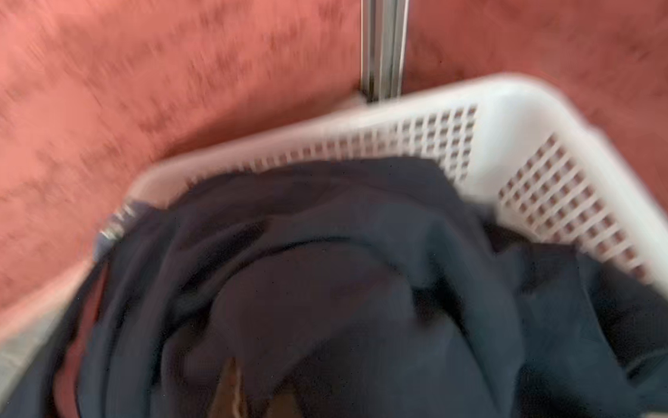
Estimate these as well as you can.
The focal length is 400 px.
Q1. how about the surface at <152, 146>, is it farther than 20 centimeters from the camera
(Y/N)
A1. Y

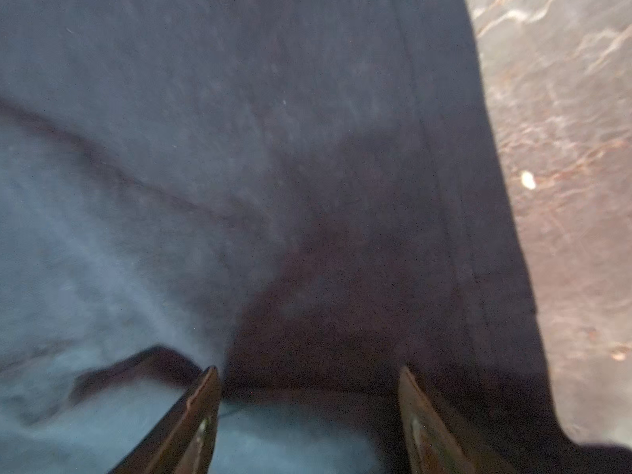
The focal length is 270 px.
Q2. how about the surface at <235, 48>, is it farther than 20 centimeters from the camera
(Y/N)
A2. N

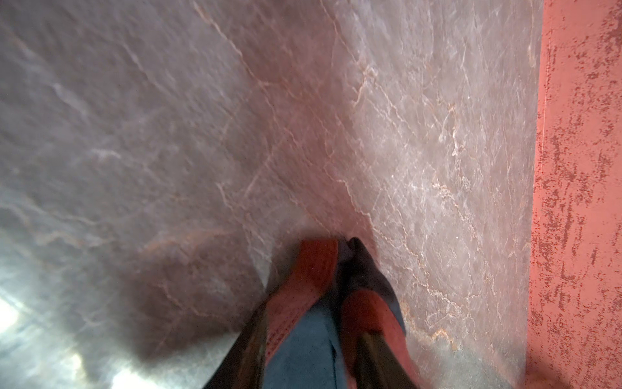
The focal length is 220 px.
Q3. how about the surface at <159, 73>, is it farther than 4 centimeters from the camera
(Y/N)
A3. Y

